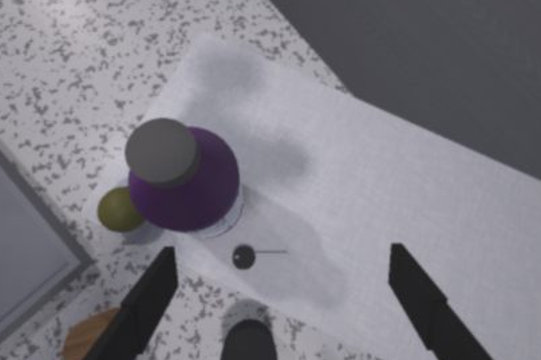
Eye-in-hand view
Tool tip moves 2 centimeters along its heading. Still short of the bottle seen at <173, 165> afterwards? Return a boolean.

False

How far must you still advance to be level with the cap seen at <248, 357>?

Estimated 6.4 centimeters.

How far left or right should I steer the arm to line up with the ball seen at <118, 212>?

From here, 13.1 centimeters to the left.

What's the lateral misalignment of the bottle seen at <173, 165> relative to the jaws?

Maybe 4.7 centimeters to the left.

Tool tip moves 17 centimeters along its heading. Still short of the key seen at <251, 257> afterwards? Return a boolean.

False

